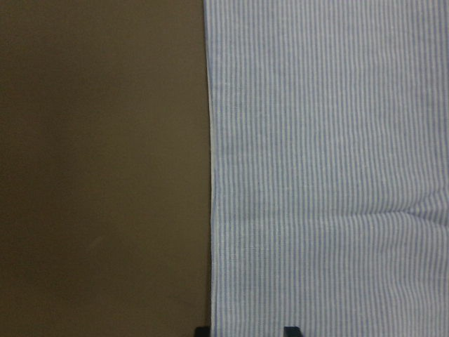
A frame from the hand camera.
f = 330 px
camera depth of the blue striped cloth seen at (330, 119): 6.8 inches
